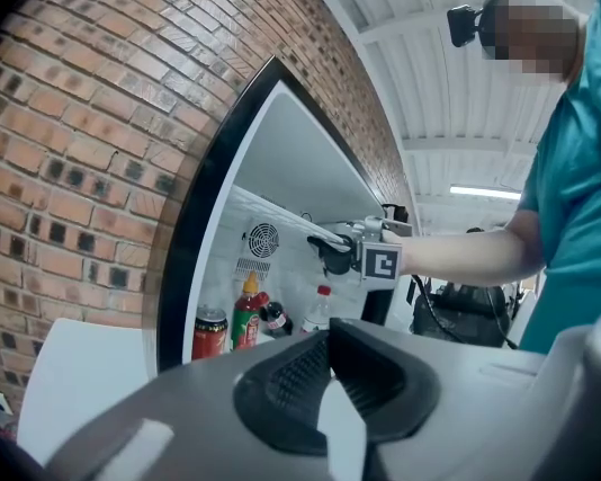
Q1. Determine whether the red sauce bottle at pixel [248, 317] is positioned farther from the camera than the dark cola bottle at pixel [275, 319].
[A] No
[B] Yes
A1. A

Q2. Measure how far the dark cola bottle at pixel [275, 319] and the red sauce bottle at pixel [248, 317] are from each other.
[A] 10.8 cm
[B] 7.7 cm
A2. B

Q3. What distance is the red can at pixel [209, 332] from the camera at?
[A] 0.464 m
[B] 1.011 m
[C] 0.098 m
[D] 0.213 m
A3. D

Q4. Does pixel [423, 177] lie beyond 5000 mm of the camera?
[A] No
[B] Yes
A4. A

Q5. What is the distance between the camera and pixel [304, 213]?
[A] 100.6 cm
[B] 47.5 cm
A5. B

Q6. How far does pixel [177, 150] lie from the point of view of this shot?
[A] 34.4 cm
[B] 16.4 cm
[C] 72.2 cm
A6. A

